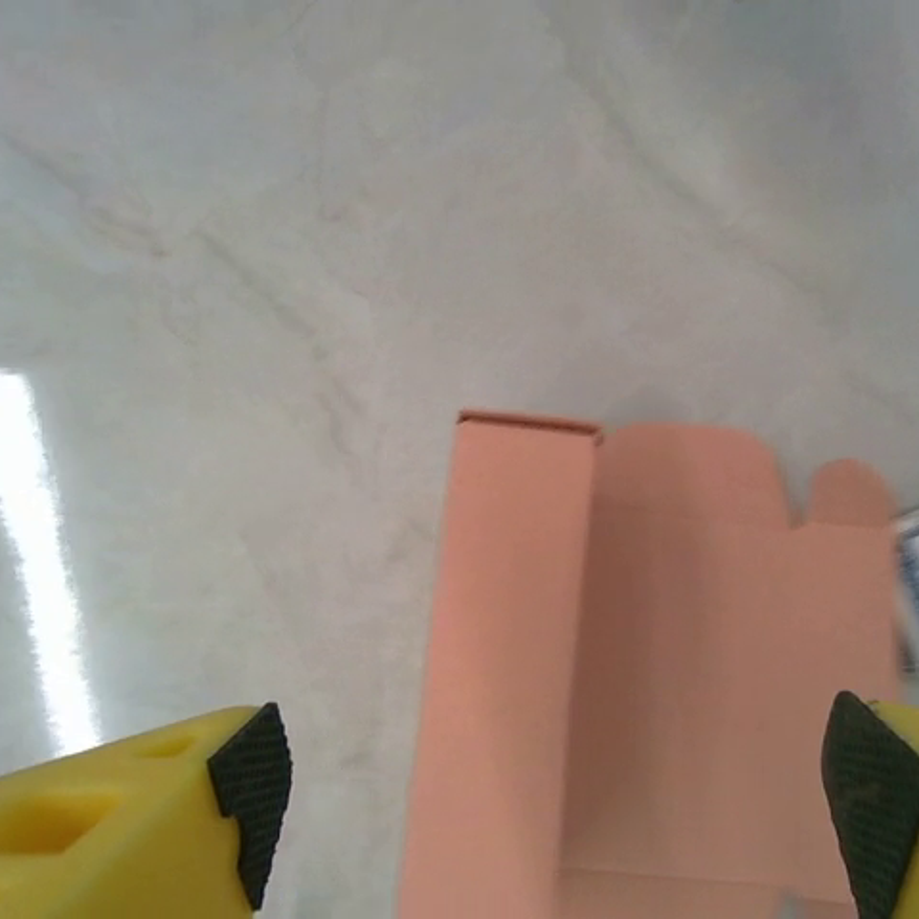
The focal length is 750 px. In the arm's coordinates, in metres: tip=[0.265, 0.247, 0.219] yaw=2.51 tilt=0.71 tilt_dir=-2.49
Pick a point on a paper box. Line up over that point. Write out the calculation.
Paper box: at (651, 651)
Where the gripper would land: (457, 686)
Error right in the picture ≈ 0.090 m
Error up in the picture ≈ 0.005 m
Picture right, in the arm's axes = (cos(yaw), sin(yaw)) = (cos(2.51), sin(2.51)) = (-0.807, 0.590)
Picture up, in the arm's axes = (-sin(yaw), cos(yaw)) = (-0.590, -0.807)
Move = error right × picture right + error up × picture up = 0.090 × (-0.807, 0.590) + 0.005 × (-0.590, -0.807) = (-0.076, 0.049) m
Target = tip + move = (0.265, 0.247) + (-0.076, 0.049) = (0.189, 0.296) m
Distance to move = √((-0.076)² + 0.049²) = 0.090 m
Lined up to begin with (within 0.02 m)? 0.090 ≥ 0.02, so no
